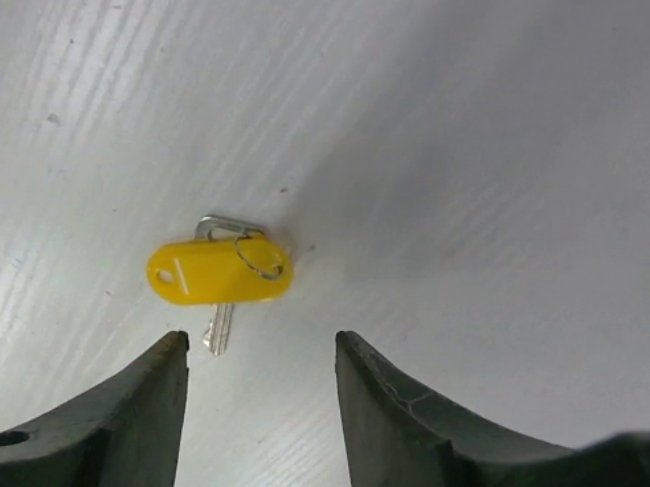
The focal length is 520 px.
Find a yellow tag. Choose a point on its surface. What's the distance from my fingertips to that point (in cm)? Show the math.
Where the fingertips would meet: at (262, 340), depth ≈ 14.9 cm
Yellow tag: at (234, 270), depth ≈ 15.9 cm
Forward = object depth - fingertip depth = 15.9 - 14.9 = 1.0 cm
Right of the fingertips ≈ -0.9 cm
Down from the fingertips ≈ -2.0 cm
Straight-line distance = sqrt(forward^2 + right^2 + down^2) = sqrt(1.0^2 + (-0.9)^2 + (-2.0)^2) = 2.4 cm
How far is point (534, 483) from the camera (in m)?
0.044
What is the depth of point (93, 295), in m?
0.178
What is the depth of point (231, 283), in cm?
16.1
